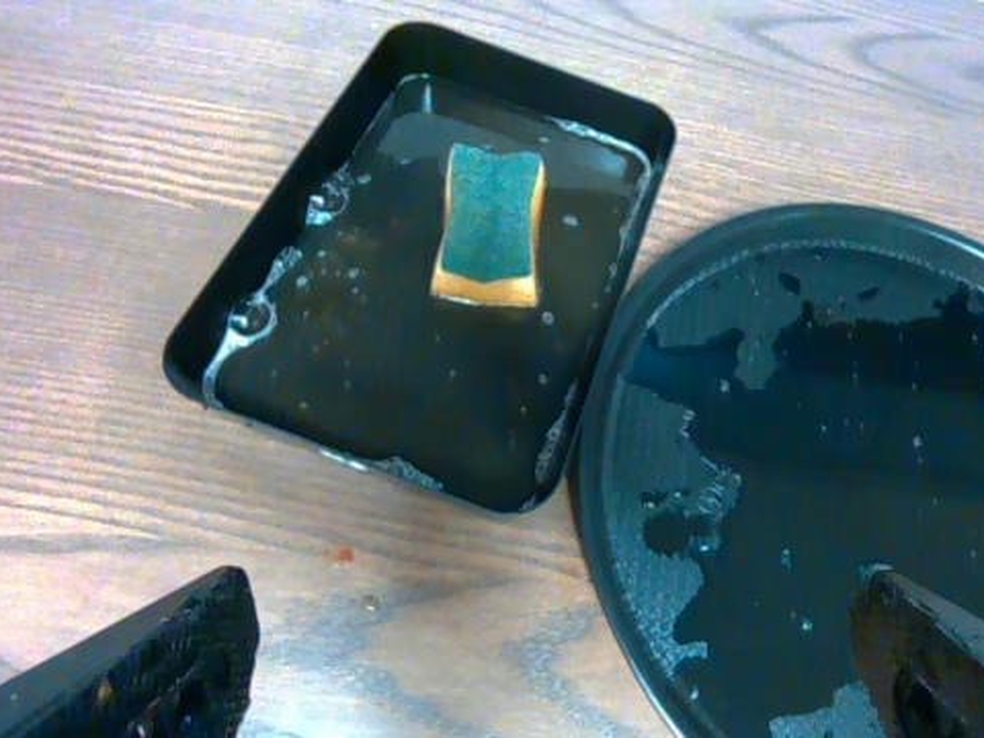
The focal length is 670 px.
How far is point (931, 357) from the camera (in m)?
0.400
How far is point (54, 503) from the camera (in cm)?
29.3
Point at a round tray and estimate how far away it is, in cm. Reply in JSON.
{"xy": [868, 406], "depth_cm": 37.9}
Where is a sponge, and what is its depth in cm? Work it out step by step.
Pixel: (484, 267)
Opposite edges: (443, 221), (538, 232)
Size in pixels = √((538 - 443)² + (232 - 221)²) = 96 px
Physical size ≈ 5.1 cm
Depth = focal length · physical size / size in pixels = 670 · 5.1 / 96 = 35.6 cm
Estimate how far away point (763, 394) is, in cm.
37.2
